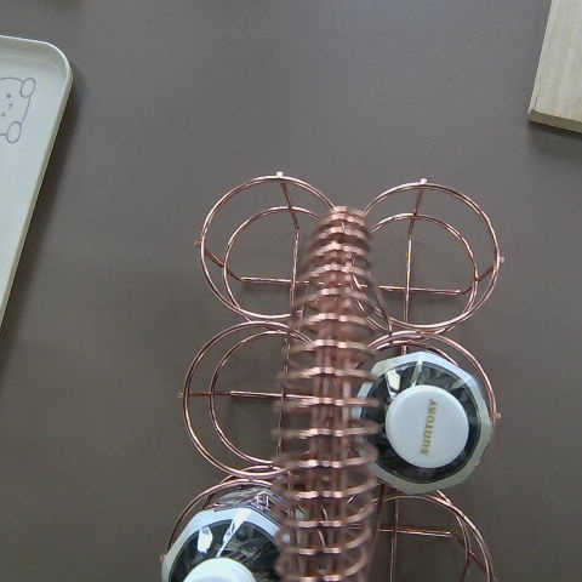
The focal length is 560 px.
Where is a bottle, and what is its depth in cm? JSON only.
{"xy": [224, 545], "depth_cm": 23.1}
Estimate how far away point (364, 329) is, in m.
0.262
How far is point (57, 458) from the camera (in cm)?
42.5
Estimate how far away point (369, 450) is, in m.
0.238
